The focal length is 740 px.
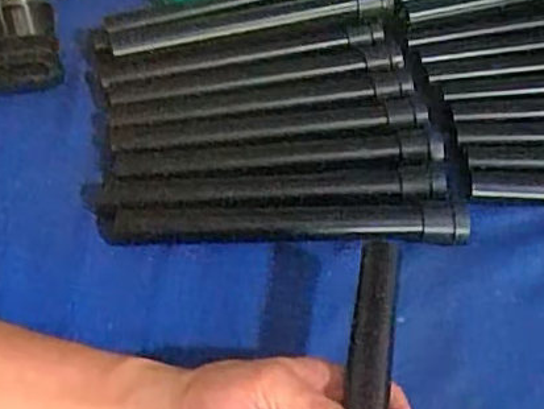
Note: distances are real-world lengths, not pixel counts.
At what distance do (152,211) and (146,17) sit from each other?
18.4cm

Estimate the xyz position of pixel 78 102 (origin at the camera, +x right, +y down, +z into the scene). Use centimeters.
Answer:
(-15.2, -8.2, 60.4)

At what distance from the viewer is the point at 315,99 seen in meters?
0.60

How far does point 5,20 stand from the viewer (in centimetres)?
67.9

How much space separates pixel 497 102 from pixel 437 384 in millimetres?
256

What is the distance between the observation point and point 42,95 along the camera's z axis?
0.61m

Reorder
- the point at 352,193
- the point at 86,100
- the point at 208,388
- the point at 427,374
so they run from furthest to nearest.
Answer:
the point at 86,100, the point at 352,193, the point at 427,374, the point at 208,388

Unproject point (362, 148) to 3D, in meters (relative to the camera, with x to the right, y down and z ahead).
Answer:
(0.070, -0.043, 0.567)

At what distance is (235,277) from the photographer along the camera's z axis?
52.9cm

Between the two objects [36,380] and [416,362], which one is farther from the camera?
[416,362]

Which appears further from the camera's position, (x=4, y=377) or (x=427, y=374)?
(x=427, y=374)

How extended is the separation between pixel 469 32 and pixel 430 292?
0.27 metres

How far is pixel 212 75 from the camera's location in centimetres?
61.2

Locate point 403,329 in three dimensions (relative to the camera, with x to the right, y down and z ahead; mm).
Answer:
(87, 81, 492)

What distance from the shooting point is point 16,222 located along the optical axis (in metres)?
0.57

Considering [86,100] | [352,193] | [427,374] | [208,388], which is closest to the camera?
[208,388]

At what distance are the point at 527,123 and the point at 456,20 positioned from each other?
0.416ft

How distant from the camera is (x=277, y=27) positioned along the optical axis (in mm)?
632

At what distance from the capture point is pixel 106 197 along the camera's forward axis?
0.55 metres

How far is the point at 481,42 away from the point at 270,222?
276mm

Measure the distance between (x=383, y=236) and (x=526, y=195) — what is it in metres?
0.12

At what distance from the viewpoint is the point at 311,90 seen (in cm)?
61.0

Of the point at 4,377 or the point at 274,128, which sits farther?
the point at 274,128
